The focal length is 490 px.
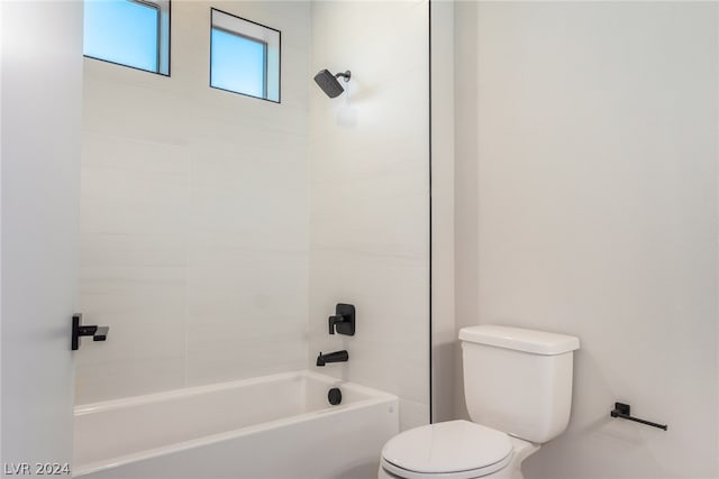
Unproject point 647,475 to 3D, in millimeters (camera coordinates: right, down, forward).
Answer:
(920, 753, 1562)

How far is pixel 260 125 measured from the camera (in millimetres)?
2506

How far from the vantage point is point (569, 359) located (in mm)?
1693

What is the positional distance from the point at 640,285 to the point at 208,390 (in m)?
1.82

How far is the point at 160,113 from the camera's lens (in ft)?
7.20

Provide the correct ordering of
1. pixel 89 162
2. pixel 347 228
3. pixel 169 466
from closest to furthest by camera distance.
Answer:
1. pixel 169 466
2. pixel 89 162
3. pixel 347 228

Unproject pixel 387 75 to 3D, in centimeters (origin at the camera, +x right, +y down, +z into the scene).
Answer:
(13, -75, 224)

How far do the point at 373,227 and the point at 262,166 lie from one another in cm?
69

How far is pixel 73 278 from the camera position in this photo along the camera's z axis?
3.79ft

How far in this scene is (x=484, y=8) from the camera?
2084 mm

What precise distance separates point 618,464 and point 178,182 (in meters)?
2.07

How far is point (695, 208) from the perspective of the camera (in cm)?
147

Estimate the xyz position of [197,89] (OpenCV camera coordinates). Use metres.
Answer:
(-0.77, -0.71, 2.31)

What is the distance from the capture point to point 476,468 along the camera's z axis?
4.56 feet

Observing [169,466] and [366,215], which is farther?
[366,215]

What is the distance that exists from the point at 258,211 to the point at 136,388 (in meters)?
0.98

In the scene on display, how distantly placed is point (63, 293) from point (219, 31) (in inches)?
72.1

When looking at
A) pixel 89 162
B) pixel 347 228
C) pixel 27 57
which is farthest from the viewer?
pixel 347 228

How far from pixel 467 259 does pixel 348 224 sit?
0.62m

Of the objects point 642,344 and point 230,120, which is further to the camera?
point 230,120

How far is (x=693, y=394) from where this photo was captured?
147 cm

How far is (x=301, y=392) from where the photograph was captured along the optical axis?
251 cm

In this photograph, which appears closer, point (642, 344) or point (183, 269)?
point (642, 344)
